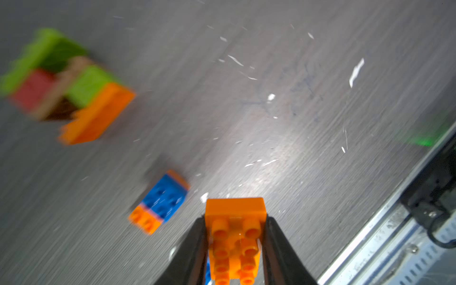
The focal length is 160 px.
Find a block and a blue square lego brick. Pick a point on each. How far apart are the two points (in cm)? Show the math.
Block: at (235, 218), depth ~ 7.8 cm
Blue square lego brick: at (163, 200), depth ~ 15.3 cm
Gap in the image plane ~ 7.0 cm
Depth gap = 15.3 - 7.8 = 7.5 cm
Straight-line distance = sqrt(gap in the image plane**2 + depth gap**2) = sqrt(7.0**2 + 7.5**2) = 10.3 cm
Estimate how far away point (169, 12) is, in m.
0.165
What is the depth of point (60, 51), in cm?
14.3
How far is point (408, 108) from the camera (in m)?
0.207
